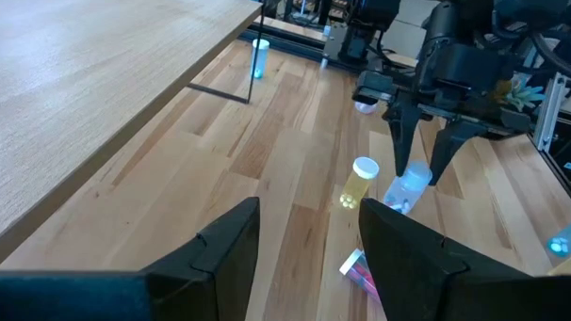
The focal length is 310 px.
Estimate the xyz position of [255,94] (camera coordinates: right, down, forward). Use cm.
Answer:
(-4.9, -10.8, 50.0)

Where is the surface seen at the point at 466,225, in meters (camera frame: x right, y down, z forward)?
(0.224, 0.080, 0.372)

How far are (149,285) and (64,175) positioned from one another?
13.4 cm

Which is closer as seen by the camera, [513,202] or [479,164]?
[513,202]

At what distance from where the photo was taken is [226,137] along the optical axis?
1.328ft

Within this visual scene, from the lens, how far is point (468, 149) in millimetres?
503

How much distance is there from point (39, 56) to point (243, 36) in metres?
0.496

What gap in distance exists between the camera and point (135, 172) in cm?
33.3

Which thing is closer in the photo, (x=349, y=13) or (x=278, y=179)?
(x=278, y=179)

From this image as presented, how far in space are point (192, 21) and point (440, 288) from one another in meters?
0.309

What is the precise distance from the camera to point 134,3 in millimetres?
299

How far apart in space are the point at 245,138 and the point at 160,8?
0.587ft

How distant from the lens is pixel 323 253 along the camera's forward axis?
30.6cm

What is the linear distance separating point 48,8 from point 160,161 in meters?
0.171

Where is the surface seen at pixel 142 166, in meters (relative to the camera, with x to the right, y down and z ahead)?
(-0.160, 0.006, 0.342)

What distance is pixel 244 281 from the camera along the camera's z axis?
82mm

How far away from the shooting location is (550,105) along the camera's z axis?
1.809ft

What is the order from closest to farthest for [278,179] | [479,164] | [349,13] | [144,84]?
[144,84] → [278,179] → [479,164] → [349,13]

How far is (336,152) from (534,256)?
267 millimetres

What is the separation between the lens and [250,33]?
2.147 ft

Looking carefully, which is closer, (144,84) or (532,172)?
(144,84)

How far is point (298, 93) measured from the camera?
0.529m

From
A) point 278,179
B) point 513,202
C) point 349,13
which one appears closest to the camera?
point 278,179
